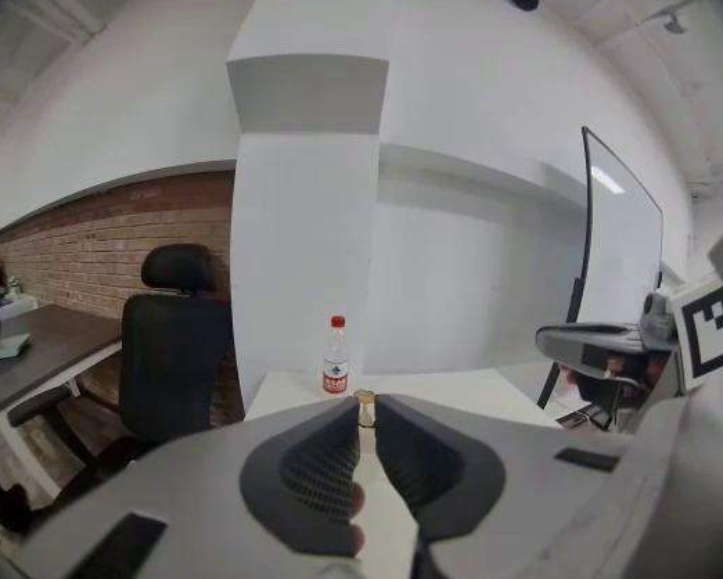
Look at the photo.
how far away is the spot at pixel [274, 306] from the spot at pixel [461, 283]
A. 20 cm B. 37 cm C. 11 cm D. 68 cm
D. 68 cm
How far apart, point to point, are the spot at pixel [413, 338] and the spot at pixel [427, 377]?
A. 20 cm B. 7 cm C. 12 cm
A. 20 cm
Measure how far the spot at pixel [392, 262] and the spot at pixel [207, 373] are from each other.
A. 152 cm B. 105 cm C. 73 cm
C. 73 cm
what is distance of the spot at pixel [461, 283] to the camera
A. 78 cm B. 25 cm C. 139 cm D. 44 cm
A. 78 cm
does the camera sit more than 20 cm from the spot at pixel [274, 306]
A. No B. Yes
B. Yes
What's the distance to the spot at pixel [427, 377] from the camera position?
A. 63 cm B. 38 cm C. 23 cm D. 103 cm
A. 63 cm
